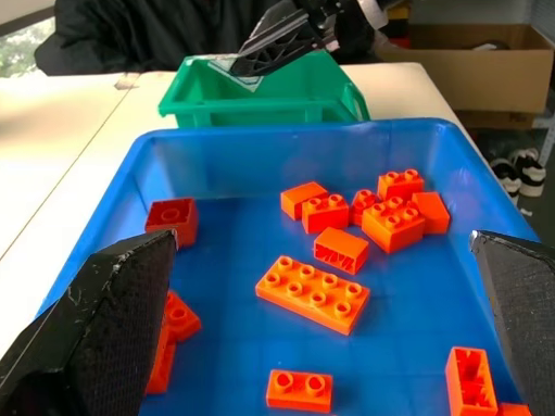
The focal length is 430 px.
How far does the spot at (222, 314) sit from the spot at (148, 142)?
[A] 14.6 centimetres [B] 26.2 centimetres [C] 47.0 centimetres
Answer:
A
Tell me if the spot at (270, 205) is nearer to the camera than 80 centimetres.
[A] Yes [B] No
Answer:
A
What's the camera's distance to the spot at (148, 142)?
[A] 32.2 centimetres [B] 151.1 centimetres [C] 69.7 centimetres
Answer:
A
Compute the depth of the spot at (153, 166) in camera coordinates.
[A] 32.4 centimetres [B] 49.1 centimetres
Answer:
A
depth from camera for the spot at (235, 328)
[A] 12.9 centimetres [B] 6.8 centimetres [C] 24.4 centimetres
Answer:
C
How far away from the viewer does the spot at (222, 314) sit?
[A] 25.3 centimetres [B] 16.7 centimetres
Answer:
A
